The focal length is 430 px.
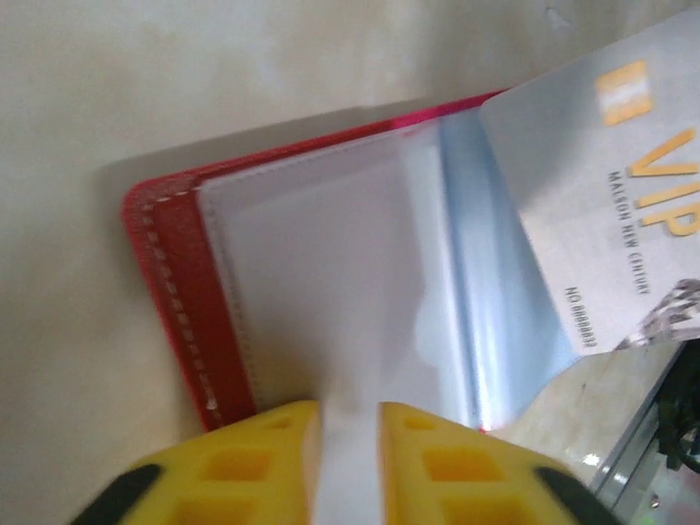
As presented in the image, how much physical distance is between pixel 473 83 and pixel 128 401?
115mm

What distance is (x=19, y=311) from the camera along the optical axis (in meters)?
0.063

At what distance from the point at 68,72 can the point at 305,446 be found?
70mm

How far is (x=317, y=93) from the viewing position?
0.090 metres

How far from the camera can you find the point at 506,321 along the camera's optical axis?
0.127 meters

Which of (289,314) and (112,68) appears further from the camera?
(289,314)

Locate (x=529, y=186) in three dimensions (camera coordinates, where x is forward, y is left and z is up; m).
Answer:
(0.106, -0.046, 0.020)

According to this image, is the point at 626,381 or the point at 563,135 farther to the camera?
the point at 626,381

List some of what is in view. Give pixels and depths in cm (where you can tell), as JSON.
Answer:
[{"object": "silver-grey VIP card", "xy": [613, 209]}, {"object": "clear sleeve", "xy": [329, 275]}, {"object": "open red card holder", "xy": [165, 296], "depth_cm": 7.4}]

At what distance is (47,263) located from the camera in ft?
0.210

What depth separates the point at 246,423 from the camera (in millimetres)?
79

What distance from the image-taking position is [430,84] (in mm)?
110

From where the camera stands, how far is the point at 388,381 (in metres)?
0.105

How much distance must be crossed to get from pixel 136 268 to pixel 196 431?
34 millimetres

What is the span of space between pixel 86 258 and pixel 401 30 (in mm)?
85

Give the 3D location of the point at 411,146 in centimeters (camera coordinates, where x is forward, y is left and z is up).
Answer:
(10.2, -1.6, 2.9)

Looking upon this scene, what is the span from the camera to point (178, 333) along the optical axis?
3.02 inches

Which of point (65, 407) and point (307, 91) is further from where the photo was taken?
point (307, 91)
